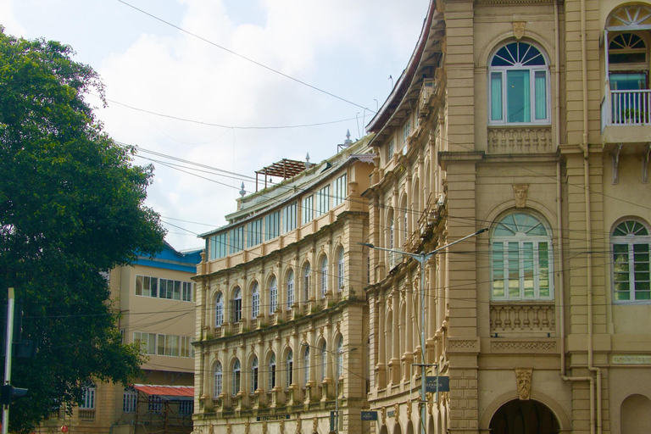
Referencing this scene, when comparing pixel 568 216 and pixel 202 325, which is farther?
pixel 202 325

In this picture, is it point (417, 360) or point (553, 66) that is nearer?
point (553, 66)

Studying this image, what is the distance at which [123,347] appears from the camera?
42438mm

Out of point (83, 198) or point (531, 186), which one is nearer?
point (531, 186)

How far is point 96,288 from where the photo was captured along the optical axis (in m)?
40.6

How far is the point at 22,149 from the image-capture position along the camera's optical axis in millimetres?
38500

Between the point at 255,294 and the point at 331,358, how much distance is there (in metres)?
14.1

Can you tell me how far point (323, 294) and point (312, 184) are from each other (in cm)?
716

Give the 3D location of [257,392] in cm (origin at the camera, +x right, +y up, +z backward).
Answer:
(-460, -1186, -6731)

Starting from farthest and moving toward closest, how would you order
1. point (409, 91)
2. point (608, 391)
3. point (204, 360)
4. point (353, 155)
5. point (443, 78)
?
1. point (204, 360)
2. point (353, 155)
3. point (409, 91)
4. point (443, 78)
5. point (608, 391)

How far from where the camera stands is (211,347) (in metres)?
74.9

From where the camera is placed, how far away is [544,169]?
31.0 meters

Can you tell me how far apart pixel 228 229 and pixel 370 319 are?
85.2 ft

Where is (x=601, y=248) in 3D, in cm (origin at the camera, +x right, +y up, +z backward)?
(827, -95, -2991)

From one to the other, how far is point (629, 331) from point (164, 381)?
55301mm

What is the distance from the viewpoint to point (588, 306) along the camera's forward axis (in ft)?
96.4

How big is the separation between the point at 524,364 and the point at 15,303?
15272 mm

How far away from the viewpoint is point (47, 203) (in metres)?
38.2

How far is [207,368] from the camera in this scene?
7500 centimetres

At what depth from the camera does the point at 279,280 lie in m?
66.4

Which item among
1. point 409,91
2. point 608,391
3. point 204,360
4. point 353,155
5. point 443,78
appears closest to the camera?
point 608,391

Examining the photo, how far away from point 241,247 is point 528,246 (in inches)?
1729

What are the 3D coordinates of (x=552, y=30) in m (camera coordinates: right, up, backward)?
(7.20, 5.91, -31.70)
